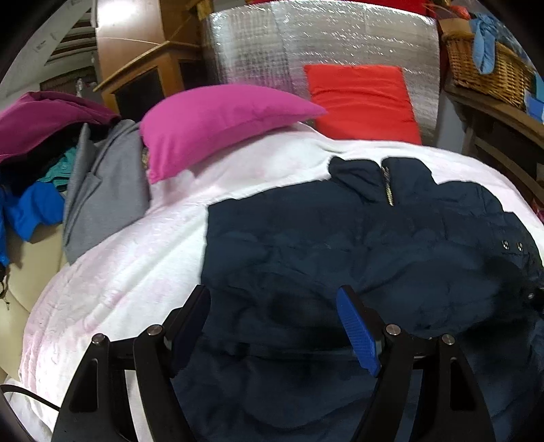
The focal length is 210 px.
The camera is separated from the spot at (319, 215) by 22.6 cm.
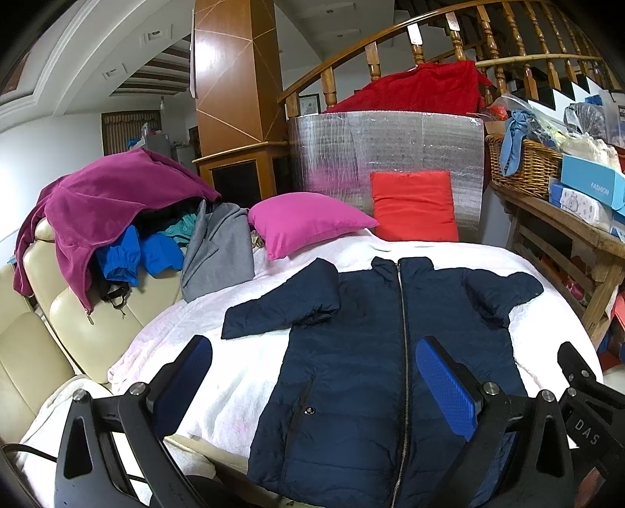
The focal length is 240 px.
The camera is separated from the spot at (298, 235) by 73.2 cm.
